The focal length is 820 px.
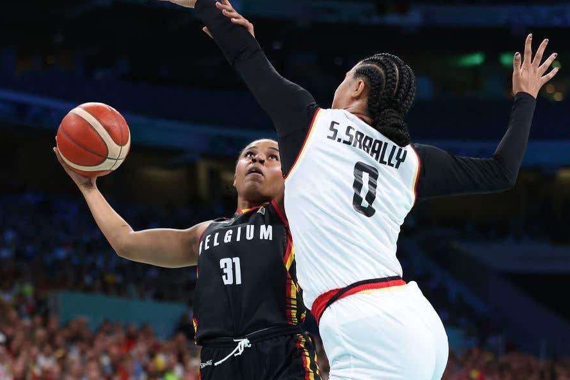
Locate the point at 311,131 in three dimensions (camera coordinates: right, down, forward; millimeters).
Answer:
(94, -212, 2949)

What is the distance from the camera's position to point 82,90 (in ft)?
70.2

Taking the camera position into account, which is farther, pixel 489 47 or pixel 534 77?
pixel 489 47

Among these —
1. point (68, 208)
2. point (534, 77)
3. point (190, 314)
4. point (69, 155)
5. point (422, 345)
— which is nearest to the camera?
point (422, 345)

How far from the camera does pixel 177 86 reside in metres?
24.6

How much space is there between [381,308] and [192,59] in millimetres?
24607

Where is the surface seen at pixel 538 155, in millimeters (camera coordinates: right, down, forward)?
(7696, -1054, 24698)

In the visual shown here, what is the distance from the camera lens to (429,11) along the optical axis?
25.1 m

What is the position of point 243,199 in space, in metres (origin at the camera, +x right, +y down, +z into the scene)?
(-0.23, 0.05, 4.44)

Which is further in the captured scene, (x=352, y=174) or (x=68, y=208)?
(x=68, y=208)

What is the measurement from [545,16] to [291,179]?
23889 millimetres

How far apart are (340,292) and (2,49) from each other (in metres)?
23.0

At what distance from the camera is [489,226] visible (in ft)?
86.7

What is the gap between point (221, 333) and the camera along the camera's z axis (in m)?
3.96

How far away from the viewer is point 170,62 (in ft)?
86.9

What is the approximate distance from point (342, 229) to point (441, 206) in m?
26.6

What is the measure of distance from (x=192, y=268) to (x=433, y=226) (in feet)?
30.8

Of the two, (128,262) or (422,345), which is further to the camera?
(128,262)

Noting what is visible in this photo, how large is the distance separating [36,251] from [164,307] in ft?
9.07

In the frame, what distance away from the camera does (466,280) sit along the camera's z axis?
77.6 feet

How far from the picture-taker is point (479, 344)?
1943 cm

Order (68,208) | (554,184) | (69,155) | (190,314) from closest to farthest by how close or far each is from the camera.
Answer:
1. (69,155)
2. (190,314)
3. (68,208)
4. (554,184)

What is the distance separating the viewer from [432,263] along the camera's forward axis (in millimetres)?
23389
